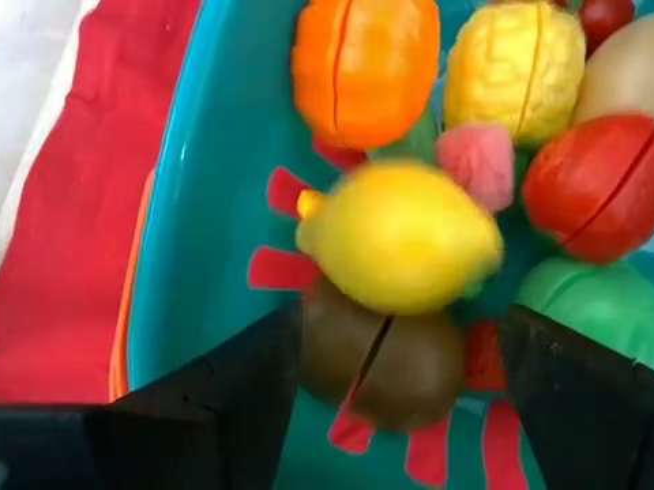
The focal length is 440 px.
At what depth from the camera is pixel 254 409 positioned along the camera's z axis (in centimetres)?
7.3

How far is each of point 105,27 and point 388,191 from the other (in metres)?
0.178

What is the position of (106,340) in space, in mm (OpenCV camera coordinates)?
(-100, 44, 207)

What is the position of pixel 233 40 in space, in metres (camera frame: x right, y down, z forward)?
(-0.021, -0.047, 0.104)

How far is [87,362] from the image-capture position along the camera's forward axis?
208 millimetres

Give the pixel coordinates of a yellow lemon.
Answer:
(395, 238)

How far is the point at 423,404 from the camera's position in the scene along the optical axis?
0.449 feet

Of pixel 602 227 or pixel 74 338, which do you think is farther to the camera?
pixel 74 338

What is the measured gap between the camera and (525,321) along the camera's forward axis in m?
0.089

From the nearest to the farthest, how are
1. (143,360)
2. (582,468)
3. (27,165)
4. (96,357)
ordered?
(582,468) → (143,360) → (96,357) → (27,165)

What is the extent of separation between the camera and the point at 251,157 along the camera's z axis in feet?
0.406

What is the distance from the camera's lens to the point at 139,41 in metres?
0.216

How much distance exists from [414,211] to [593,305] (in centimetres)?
6.2

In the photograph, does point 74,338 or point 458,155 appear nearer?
point 458,155

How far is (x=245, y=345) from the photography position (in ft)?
0.262

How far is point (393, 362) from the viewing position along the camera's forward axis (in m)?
0.137

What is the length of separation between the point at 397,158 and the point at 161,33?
0.463 ft

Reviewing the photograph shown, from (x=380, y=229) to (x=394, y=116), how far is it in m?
0.032
